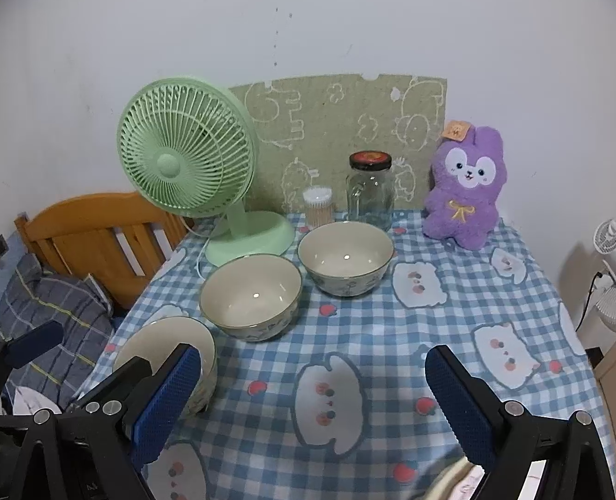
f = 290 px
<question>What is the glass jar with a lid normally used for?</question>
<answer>Storing food</answer>
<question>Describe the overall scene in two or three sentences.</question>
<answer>A table with a blue and white checked cloth, decorated with cartoon animals, stands against a pale wall. On it are three bowls, a green fan, a glass jar, a small container and a purple plush toy. Black gripper fingers with blue pads reach in from the bottom corners, and a wooden piece of furniture is at the left.</answer>
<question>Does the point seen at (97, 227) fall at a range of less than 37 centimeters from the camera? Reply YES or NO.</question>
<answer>NO</answer>
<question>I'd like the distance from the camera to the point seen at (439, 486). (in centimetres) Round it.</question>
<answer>Depth: 15 centimeters.</answer>
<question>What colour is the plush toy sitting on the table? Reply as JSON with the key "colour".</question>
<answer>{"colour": "purple"}</answer>
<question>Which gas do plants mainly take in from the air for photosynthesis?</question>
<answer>Plants mainly take in carbon dioxide for photosynthesis.</answer>
